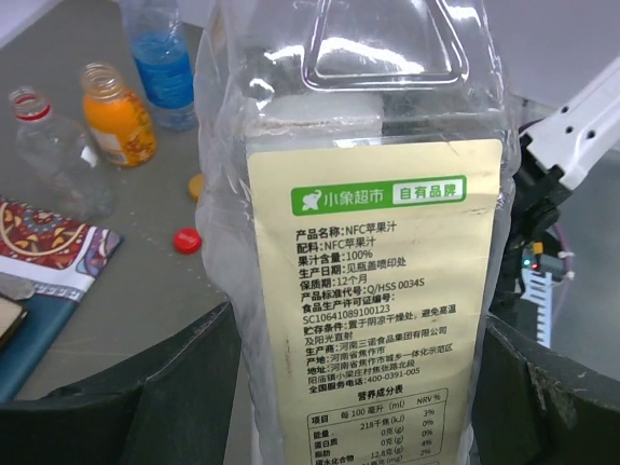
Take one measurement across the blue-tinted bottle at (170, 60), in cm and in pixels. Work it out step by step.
Real span ~ 6.1 cm
Opposite edges: (137, 68), (189, 56)
Apparent span = sqrt((189 - 137)**2 + (68 - 56)**2) = 53 px
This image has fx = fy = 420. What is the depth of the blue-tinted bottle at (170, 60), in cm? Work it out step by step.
Depth = focal length * real span / apparent span = 420 * 6.1 / 53 = 48.3 cm
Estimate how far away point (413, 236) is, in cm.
9.8
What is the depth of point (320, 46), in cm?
8.9
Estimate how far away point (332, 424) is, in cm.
11.5
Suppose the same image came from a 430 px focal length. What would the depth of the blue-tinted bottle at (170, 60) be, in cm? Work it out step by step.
Depth = focal length * real span / apparent span = 430 * 6.1 / 53 = 49.5 cm
